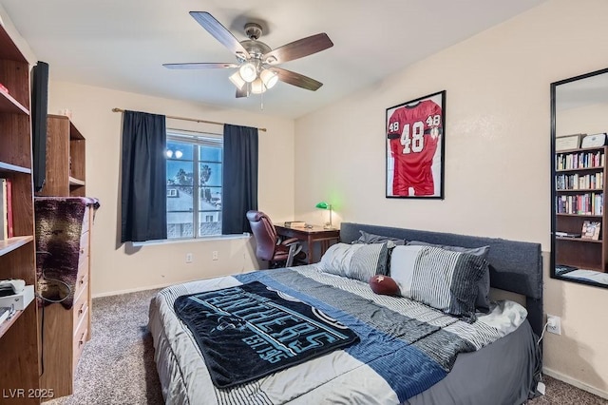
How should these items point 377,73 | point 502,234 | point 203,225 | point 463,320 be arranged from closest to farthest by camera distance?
1. point 463,320
2. point 502,234
3. point 377,73
4. point 203,225

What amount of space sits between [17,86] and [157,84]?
6.75 ft

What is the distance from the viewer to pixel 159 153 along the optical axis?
3.71 metres

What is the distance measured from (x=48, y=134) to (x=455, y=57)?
10.1ft

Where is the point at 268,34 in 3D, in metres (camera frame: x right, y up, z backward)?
(-0.28, 1.29, -2.28)

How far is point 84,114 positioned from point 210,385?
140 inches

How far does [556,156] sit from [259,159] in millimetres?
3493

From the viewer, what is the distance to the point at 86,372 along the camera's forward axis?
199 cm

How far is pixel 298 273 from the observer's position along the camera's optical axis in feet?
9.02

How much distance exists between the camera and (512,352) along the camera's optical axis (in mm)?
1704

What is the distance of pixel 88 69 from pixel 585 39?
4.06 meters

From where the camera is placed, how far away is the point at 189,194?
163 inches

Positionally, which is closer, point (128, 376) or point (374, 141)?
point (128, 376)

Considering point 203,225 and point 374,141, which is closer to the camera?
point 374,141

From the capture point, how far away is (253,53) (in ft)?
7.16

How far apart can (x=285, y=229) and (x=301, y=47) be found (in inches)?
103

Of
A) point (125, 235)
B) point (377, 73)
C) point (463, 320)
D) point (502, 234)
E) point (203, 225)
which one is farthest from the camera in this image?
point (203, 225)

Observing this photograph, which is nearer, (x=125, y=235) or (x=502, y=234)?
(x=502, y=234)

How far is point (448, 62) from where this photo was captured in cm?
252

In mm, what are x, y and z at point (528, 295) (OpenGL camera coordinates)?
(1512, -623, -1990)

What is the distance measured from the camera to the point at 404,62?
9.09 feet

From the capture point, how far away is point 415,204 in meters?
2.84

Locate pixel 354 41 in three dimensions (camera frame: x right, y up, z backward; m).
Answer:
(0.41, 1.30, -2.38)
